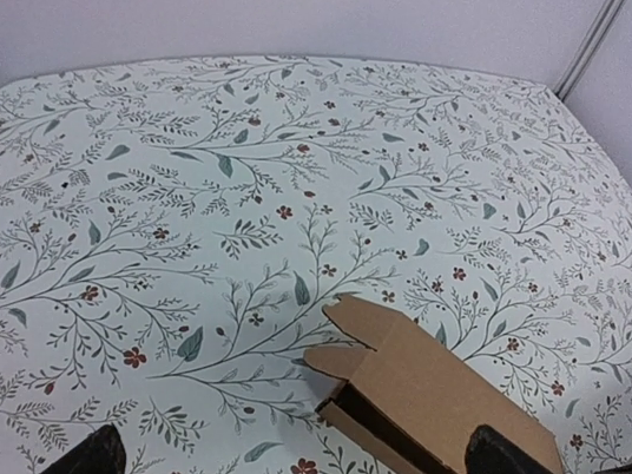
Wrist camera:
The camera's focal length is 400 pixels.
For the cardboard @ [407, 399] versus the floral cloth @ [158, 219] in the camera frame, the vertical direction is down.
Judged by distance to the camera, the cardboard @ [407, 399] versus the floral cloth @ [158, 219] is closer.
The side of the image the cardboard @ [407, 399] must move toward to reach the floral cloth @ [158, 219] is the left.
